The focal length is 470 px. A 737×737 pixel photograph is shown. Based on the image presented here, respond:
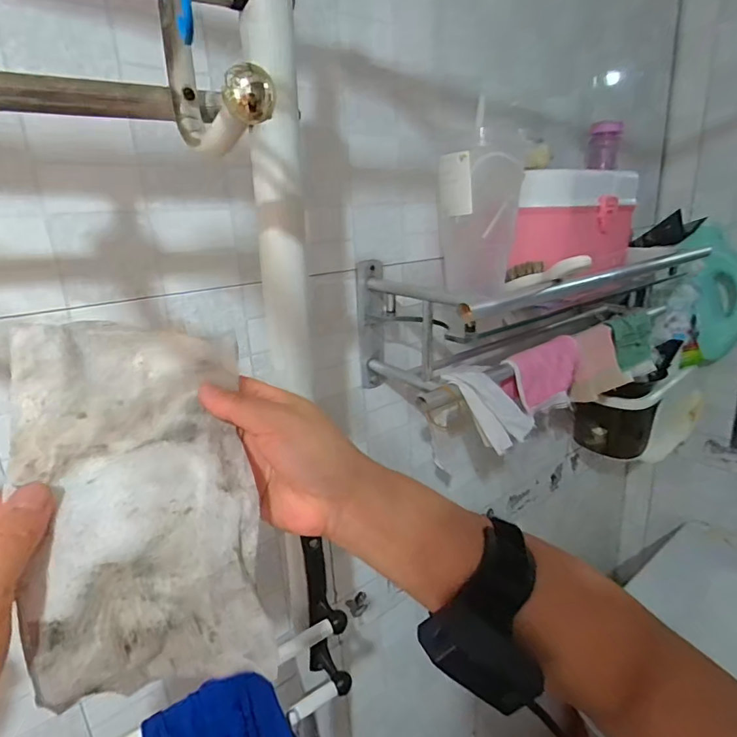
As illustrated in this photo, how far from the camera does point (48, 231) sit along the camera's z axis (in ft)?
1.228

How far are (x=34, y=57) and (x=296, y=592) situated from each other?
1.562 feet

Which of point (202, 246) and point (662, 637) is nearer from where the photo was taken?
point (662, 637)

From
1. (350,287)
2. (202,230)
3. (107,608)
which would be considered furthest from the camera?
(350,287)

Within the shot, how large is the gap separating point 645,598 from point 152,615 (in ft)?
3.722

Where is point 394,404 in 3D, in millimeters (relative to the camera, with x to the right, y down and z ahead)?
(36, 51, 664)

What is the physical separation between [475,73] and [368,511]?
2.017 ft

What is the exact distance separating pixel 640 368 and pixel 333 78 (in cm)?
63.9

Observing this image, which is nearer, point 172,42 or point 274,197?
point 172,42

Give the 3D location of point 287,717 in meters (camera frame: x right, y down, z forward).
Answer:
(-0.068, 0.292, 0.397)

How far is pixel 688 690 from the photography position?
261 millimetres

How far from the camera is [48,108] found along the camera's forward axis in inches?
9.57

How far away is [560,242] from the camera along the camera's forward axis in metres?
0.590

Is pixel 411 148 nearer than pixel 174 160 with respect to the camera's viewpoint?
No

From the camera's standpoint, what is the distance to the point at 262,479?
0.302 metres

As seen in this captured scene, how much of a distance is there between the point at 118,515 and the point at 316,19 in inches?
19.66

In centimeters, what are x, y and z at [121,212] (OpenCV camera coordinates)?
(-21.1, -13.4, 40.5)

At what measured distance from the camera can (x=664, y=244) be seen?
683 mm

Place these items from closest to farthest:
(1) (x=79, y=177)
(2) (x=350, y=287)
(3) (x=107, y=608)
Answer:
(3) (x=107, y=608)
(1) (x=79, y=177)
(2) (x=350, y=287)

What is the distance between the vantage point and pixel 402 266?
0.622 metres

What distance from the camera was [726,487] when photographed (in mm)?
925

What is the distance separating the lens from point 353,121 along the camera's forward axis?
53.4cm

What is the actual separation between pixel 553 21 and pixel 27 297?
757 millimetres
